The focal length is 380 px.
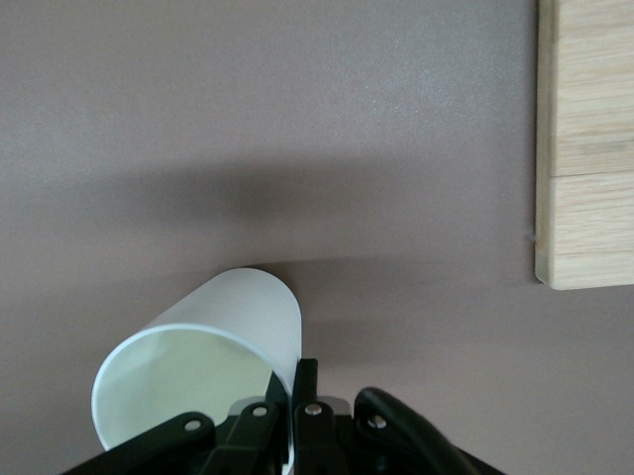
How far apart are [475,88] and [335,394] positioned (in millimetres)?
175

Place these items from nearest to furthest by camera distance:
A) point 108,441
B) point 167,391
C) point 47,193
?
point 108,441
point 167,391
point 47,193

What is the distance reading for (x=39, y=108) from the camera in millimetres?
186

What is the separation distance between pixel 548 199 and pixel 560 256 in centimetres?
2.8

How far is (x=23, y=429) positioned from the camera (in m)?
0.23

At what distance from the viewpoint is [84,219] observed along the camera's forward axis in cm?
19.9

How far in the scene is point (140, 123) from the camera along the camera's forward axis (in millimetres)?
185

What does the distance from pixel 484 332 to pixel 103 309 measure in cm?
20.9

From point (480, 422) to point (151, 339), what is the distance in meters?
0.18

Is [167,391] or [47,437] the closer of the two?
[167,391]

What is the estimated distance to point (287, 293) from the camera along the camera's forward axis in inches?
7.68

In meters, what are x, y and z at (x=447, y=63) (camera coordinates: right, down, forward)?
(0.058, -0.080, 0.173)

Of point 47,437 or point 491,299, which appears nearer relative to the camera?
point 491,299

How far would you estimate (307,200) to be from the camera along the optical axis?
0.628ft

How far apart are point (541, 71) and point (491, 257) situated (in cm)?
8.9

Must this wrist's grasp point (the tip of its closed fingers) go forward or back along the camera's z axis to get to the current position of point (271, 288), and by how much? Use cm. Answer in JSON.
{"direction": "forward", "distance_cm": 2.1}

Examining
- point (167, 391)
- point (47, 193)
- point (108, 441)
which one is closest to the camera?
point (108, 441)

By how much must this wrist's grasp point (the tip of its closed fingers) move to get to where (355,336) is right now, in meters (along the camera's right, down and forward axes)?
(0.030, -0.006, 0.045)

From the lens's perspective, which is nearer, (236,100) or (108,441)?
(108,441)

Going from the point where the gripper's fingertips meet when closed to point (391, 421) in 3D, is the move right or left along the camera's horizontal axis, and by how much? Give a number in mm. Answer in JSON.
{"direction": "right", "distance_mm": 31}

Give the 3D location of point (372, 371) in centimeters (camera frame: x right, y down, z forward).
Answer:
(3.0, 7.4, 21.3)

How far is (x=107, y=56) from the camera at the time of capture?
17.8cm

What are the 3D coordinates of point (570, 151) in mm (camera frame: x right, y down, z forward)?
(111, -38, 167)

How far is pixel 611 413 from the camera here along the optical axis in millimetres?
213

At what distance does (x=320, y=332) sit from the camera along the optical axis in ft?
0.69

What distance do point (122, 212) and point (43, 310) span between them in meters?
0.08

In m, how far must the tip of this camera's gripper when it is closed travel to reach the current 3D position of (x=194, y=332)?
0.06
